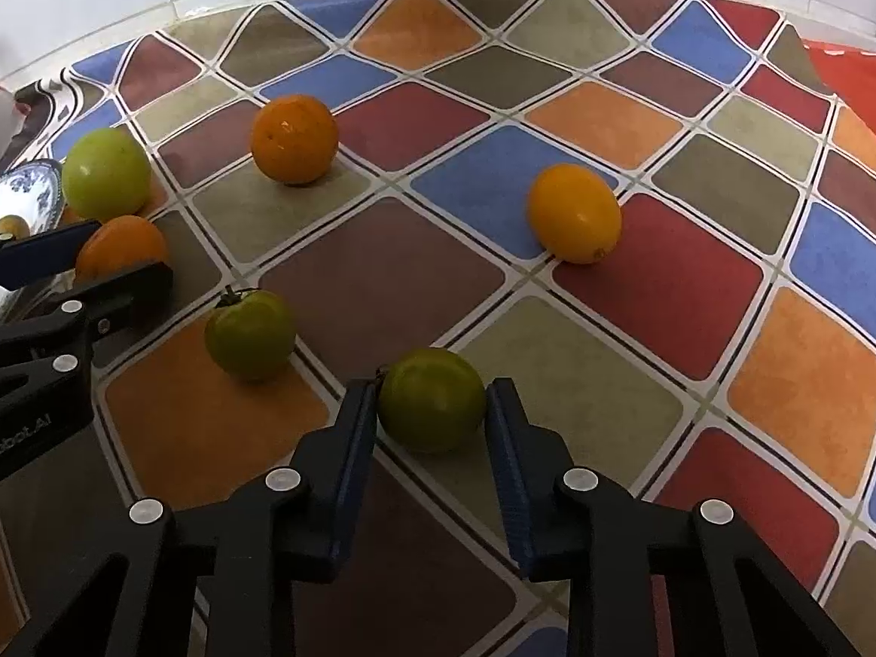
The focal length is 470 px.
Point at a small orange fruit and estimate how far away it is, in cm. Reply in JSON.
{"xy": [572, 206], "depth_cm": 15.1}
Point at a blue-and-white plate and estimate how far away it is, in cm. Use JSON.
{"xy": [40, 199], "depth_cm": 21.7}
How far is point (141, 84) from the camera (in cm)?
31.6
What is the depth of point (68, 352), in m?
0.10
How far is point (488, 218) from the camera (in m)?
0.18
